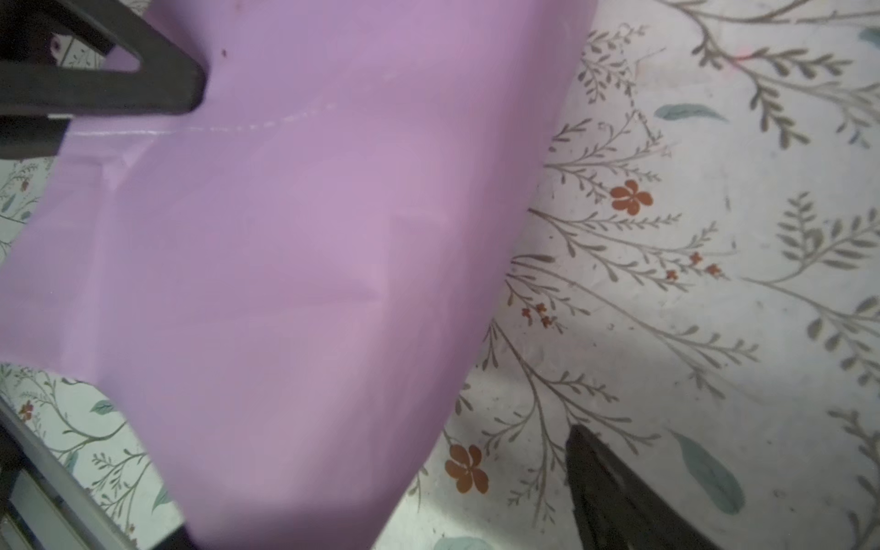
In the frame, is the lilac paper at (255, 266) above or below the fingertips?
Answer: above
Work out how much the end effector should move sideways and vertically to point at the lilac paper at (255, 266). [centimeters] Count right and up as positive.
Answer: (-4.0, 5.6)
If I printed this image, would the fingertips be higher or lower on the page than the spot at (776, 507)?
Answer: higher
